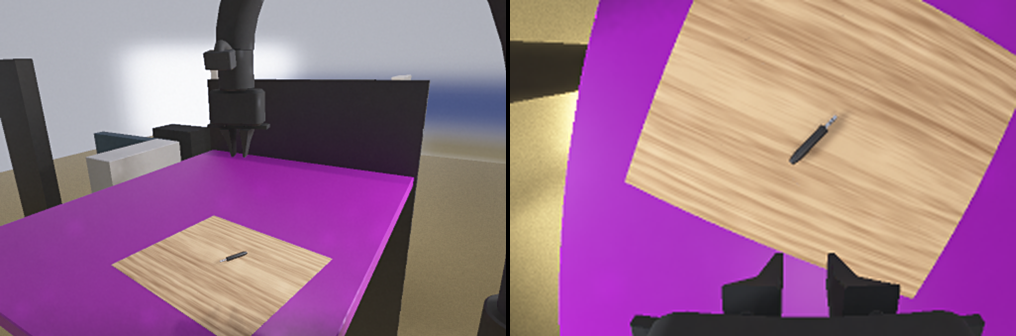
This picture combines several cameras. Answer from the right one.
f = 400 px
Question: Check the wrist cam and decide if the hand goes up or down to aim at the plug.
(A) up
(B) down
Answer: A

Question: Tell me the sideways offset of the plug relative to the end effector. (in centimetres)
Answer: Right by 1.1 cm

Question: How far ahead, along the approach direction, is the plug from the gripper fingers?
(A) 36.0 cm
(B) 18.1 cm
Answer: B

